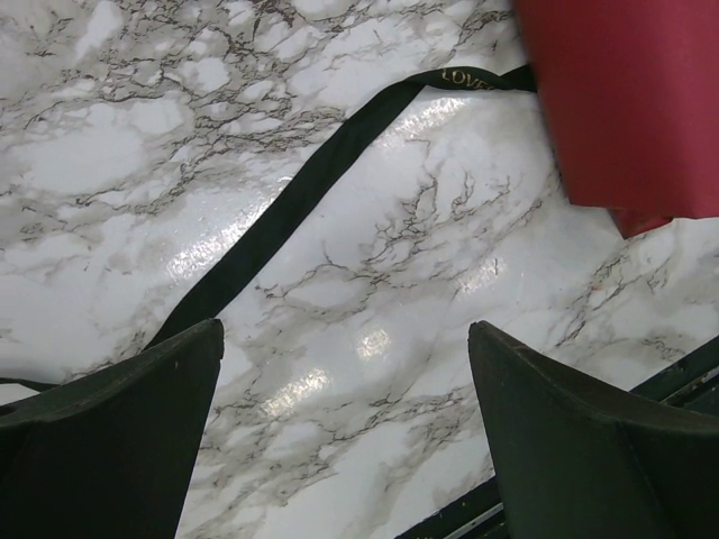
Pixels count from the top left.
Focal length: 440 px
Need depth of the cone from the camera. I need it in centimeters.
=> 24.8 centimeters
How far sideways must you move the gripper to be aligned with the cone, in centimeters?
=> 15.8 centimeters to the right
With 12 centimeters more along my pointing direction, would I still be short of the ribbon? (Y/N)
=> Y
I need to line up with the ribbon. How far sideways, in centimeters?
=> 4.2 centimeters to the left
